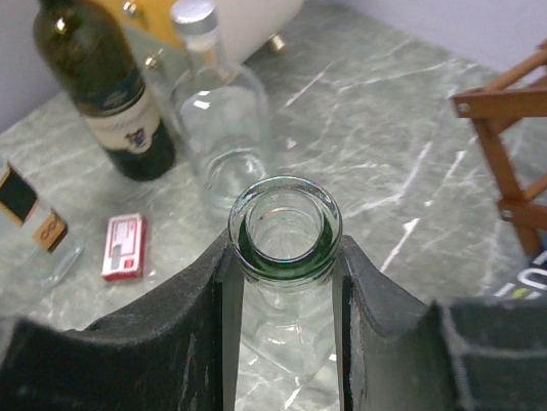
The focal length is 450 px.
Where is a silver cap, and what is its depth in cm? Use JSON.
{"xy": [195, 14], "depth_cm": 32.5}
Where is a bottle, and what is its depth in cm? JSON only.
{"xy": [83, 47], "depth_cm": 37.8}
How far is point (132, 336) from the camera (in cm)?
6.4
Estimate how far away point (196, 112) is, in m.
0.398
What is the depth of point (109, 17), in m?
0.391
